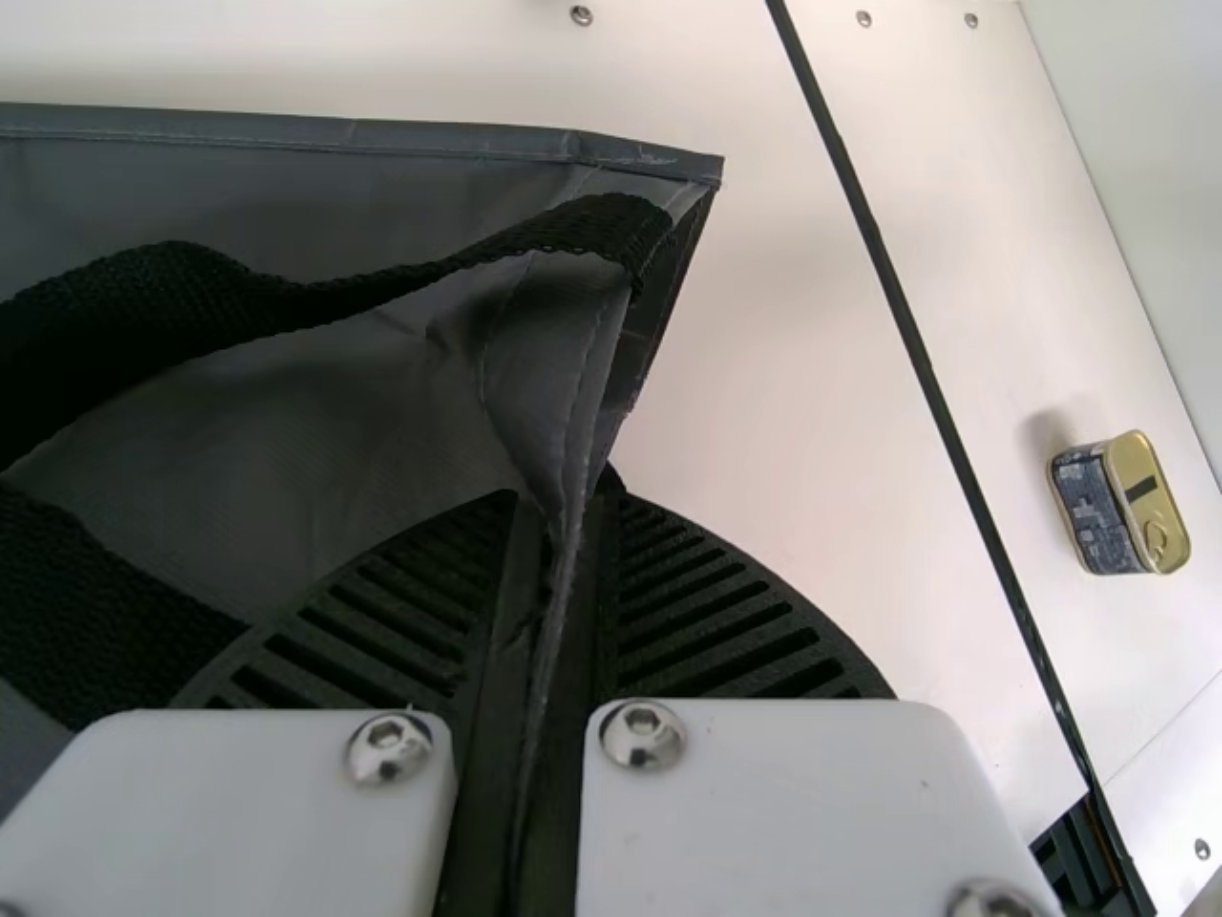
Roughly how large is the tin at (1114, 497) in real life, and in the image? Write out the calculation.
Physical span ~ 9.2 cm
Opposite edges: (1093, 443), (1143, 571)
Apparent span = sqrt((1143 - 1093)**2 + (571 - 443)**2) = 137 px
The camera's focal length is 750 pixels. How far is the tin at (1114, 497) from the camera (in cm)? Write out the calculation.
Depth = focal length * physical span / apparent span = 750 * 9.2 / 137 = 50.4 cm
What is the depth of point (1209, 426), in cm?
63.4
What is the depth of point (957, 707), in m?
0.458
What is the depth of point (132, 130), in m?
0.285
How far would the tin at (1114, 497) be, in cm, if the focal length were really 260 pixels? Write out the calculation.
Depth = focal length * physical span / apparent span = 260 * 9.2 / 137 = 17.5 cm
